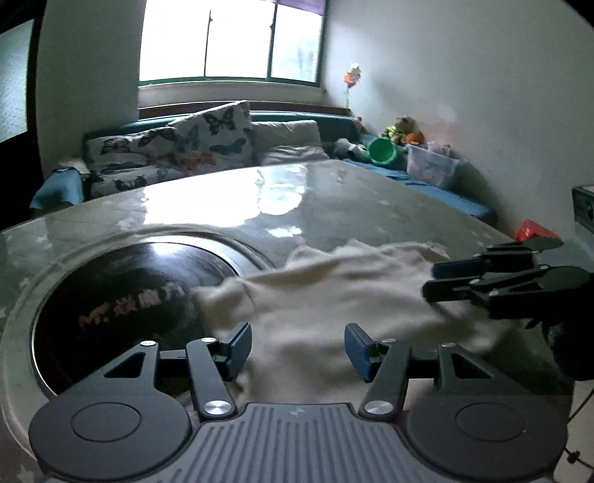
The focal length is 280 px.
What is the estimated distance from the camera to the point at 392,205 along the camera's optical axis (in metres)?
0.499

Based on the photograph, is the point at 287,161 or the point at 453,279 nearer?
the point at 453,279

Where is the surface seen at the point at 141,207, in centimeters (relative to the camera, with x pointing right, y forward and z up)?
(-26.8, 40.9, 9.2)

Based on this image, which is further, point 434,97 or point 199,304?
point 434,97

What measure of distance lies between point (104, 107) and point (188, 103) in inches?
29.26

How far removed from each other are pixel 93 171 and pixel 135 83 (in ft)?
2.288

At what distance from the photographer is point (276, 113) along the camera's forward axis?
2.094 meters

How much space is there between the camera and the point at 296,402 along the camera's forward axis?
147mm

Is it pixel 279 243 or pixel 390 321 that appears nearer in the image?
pixel 390 321

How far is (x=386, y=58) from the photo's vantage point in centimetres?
196.9

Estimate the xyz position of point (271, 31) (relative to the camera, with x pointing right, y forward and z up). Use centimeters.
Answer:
(-29.5, 217.1, 245.9)

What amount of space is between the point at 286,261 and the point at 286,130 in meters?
1.918

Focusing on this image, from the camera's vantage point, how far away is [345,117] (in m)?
2.355

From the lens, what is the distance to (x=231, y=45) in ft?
6.853

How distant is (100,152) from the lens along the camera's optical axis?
4.182 feet

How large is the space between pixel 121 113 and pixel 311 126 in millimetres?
1473

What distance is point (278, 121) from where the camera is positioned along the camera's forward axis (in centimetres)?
204.5
